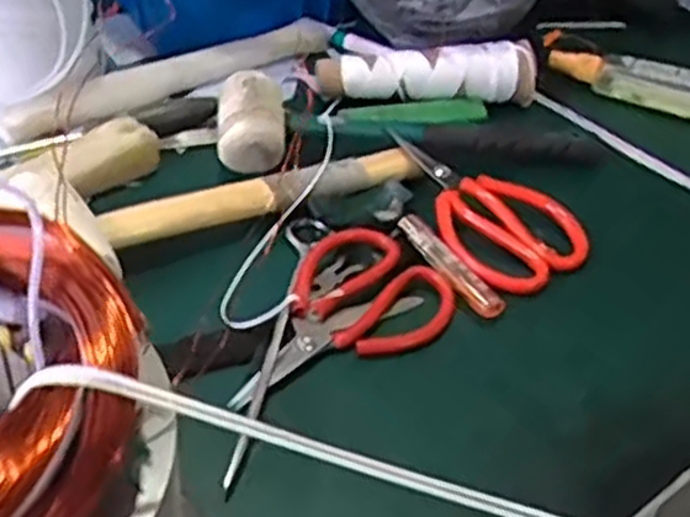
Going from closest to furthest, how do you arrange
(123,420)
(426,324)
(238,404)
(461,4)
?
(123,420), (238,404), (426,324), (461,4)

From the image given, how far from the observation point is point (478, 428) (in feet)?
1.643

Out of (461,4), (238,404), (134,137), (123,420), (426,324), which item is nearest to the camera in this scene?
(123,420)

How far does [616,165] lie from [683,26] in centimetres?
25.0

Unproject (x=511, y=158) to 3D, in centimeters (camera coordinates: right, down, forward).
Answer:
(12.0, -7.2, 64.1)

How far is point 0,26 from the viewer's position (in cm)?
62.3

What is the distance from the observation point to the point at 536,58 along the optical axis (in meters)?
0.704

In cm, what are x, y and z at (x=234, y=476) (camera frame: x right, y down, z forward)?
(-5.5, 10.9, 43.9)

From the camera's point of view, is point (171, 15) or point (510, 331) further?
point (171, 15)

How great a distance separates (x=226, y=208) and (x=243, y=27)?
0.240 meters

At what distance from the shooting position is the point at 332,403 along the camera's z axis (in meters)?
0.494

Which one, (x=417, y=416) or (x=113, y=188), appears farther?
(x=113, y=188)

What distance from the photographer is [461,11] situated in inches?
26.52

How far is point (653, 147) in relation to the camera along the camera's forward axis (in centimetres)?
73.4

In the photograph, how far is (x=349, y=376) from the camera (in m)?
0.502

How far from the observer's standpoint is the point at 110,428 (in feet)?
0.780

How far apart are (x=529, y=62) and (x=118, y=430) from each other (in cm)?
53.9

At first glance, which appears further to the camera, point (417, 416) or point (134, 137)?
point (134, 137)

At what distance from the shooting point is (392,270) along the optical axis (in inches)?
21.65

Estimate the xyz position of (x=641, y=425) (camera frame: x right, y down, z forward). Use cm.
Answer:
(17.0, 9.6, 51.6)

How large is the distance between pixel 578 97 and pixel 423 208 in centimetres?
23.4

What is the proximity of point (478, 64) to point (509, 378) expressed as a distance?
0.936ft

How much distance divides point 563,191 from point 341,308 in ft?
0.684
